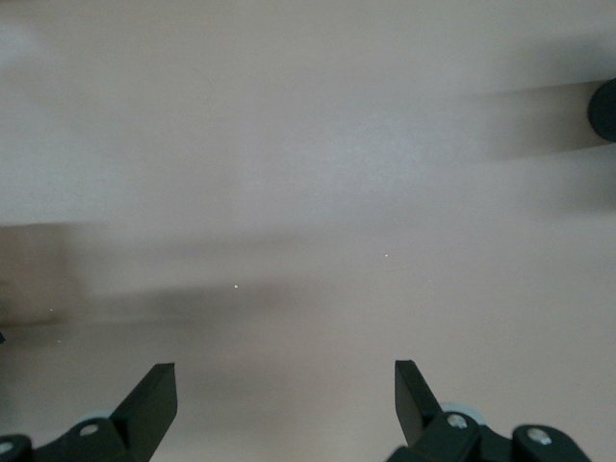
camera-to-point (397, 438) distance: 62.4 cm.
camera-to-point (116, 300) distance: 61.0 cm.
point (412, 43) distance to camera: 55.3 cm.
